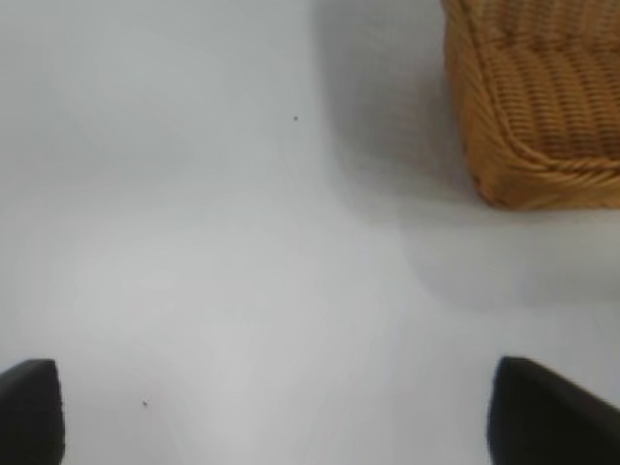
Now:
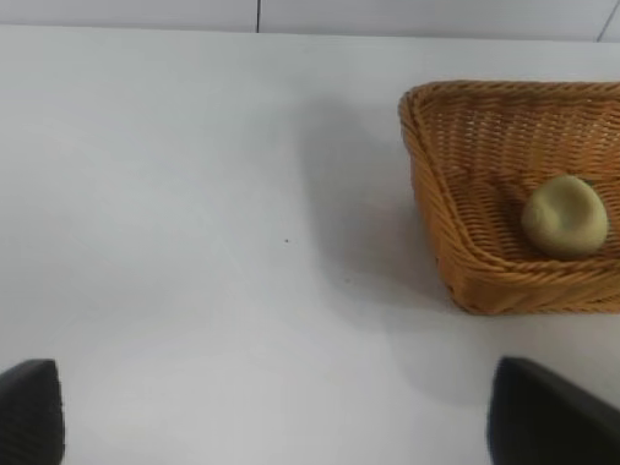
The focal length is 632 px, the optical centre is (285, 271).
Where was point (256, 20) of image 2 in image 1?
out of view
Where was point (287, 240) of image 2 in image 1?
[295, 116]
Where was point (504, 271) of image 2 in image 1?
[545, 170]
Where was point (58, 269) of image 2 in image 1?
[37, 147]
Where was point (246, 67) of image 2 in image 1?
out of view
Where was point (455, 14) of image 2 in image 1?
out of view
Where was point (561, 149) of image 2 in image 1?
out of view
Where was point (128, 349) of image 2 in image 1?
[119, 242]
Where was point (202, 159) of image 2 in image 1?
[199, 12]
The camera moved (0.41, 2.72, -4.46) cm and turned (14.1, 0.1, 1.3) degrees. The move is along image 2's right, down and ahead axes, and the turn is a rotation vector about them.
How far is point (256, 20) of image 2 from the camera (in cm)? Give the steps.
In image 1: out of view, so can't triangulate
Estimated depth: about 66.2 cm
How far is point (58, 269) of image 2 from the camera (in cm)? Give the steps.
In image 1: (37, 147)
Lens distortion: small
Corrected for the turn = (37, 147) rotated by (-14.1, -0.1, -1.3) degrees = (39, 310)
Shift in y = 310 - 269 = 41 px
Pixels from centre = 310 - 271 = 39 px
Depth = (focal length * move down - pixels from centre * move ahead) / shift = (632 * 2.72 - 39 * (-4.46)) / 41 = (1719.04 - (-173.94)) / 41 = 1892.98 / 41 = 46.2 cm
